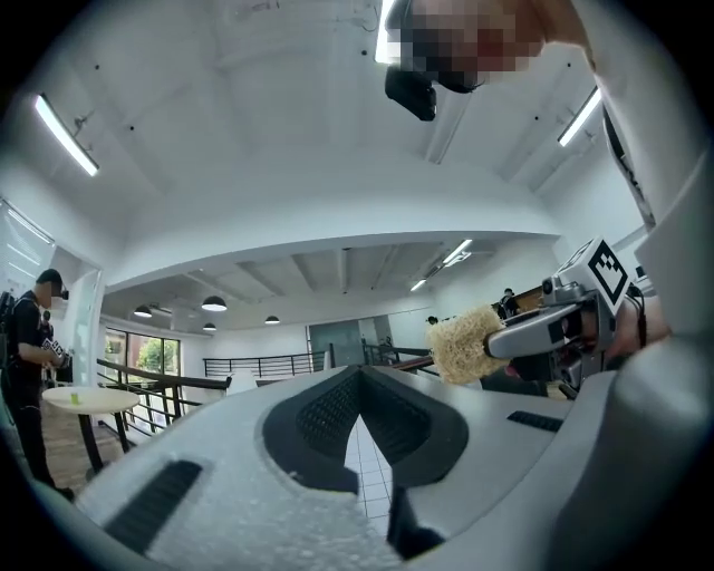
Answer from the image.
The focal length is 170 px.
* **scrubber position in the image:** (464, 340)
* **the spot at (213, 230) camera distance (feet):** 4.8
